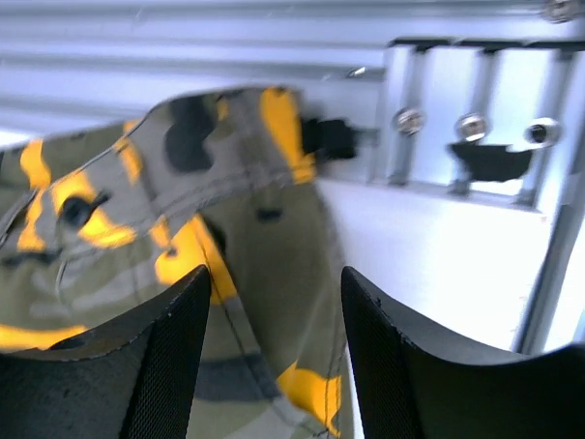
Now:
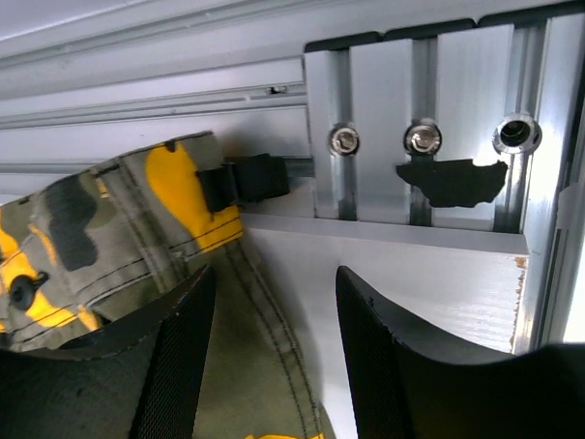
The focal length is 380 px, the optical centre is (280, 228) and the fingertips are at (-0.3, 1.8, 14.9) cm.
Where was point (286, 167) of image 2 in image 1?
[358, 134]
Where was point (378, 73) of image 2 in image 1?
[446, 72]
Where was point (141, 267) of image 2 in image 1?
[248, 180]
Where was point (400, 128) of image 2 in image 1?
[455, 116]
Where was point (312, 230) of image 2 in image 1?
[369, 188]
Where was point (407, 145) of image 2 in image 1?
[457, 130]
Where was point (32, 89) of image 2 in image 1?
[95, 39]
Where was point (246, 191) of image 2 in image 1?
[328, 144]
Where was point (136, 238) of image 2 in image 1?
[248, 155]
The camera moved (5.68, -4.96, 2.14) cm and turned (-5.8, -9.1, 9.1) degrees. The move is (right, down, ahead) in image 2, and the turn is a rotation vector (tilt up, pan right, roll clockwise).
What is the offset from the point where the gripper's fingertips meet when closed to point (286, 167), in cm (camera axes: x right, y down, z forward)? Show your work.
Match in image 1: (358, 134)
Lens distortion: small
Corrected for the turn = (358, 134) rotated by (5.8, 9.1, -9.1) degrees = (406, 70)
Parallax in x = 406 - 286 = 120 px
Pixels from centre = 406 - 280 = 126 px
Depth = (focal length * move right - pixels from centre * move ahead) / parallax = (380 * 5.68 - 126 * 2.14) / 120 = (2158.4 - 269.64) / 120 = 1888.76 / 120 = 15.7 cm
Right of the camera = (x - centre x) * depth / focal length = (286 - 280) * 15.7 / 380 = 0.2 cm
Down from the camera = (y - centre y) * depth / focal length = (167 - 228) * 15.7 / 380 = -2.5 cm
Offset = (right, down, depth) - fingertips = (0.2, -2.5, 15.7) - (-0.3, 1.8, 14.9) = (0.5, -4.3, 0.8) cm
If I closed now, would that point be between the fingertips? no
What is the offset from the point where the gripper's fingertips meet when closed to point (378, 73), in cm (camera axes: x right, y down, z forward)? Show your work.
Match in image 1: (446, 72)
Lens distortion: small
Corrected for the turn = (446, 72) rotated by (5.8, 9.1, -9.1) degrees = (501, -25)
Parallax in x = 501 - 378 = 123 px
Pixels from centre = 501 - 280 = 221 px
Depth = (focal length * move right - pixels from centre * move ahead) / parallax = (380 * 5.68 - 221 * 2.14) / 123 = (2158.4 - 472.94) / 123 = 1685.46 / 123 = 13.7 cm
Right of the camera = (x - centre x) * depth / focal length = (378 - 280) * 13.7 / 380 = 3.5 cm
Down from the camera = (y - centre y) * depth / focal length = (73 - 228) * 13.7 / 380 = -5.6 cm
Offset = (right, down, depth) - fingertips = (3.5, -5.6, 13.7) - (-0.3, 1.8, 14.9) = (3.8, -7.4, -1.2) cm
If I closed now, would that point be between the fingertips? no
